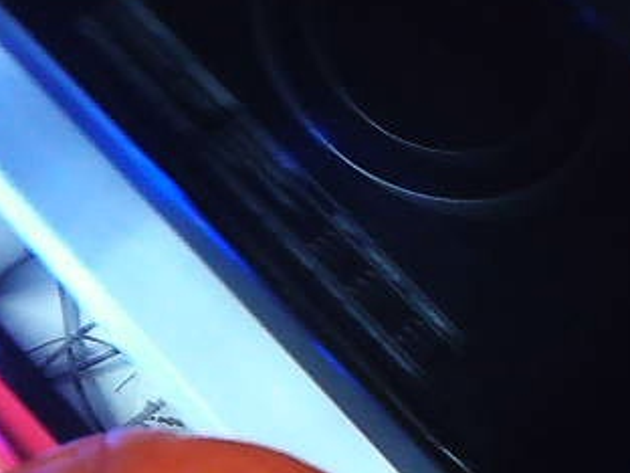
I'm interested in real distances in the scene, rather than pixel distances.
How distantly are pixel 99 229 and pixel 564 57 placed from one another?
209mm

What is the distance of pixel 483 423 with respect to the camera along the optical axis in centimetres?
33.5

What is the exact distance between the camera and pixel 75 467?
88 mm

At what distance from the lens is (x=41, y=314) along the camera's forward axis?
771mm

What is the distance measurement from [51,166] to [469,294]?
174mm

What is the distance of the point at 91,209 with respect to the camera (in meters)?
0.368

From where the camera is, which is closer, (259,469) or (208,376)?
(259,469)

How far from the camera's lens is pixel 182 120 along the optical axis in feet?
1.131

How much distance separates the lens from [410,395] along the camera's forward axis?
0.333 m

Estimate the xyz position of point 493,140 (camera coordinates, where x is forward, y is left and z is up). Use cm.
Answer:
(38.1, -7.2, 3.9)

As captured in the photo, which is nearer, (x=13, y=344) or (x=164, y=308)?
(x=164, y=308)

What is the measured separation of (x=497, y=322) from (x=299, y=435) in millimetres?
87

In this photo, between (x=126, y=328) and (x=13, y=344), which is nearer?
(x=126, y=328)

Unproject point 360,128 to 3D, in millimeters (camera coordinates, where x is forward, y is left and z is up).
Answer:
(366, -18, 43)

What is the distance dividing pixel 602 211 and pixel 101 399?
1.607 ft

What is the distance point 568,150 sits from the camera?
0.389 m

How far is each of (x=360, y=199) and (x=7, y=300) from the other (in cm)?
50.8

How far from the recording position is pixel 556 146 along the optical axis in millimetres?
388

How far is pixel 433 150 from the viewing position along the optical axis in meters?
0.371

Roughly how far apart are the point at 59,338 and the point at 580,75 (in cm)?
51.5

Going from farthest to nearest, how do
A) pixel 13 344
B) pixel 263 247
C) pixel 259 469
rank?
pixel 13 344
pixel 263 247
pixel 259 469

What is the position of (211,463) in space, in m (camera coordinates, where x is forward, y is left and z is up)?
(0.088, 0.010, -0.022)

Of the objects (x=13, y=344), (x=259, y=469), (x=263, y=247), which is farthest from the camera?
(x=13, y=344)
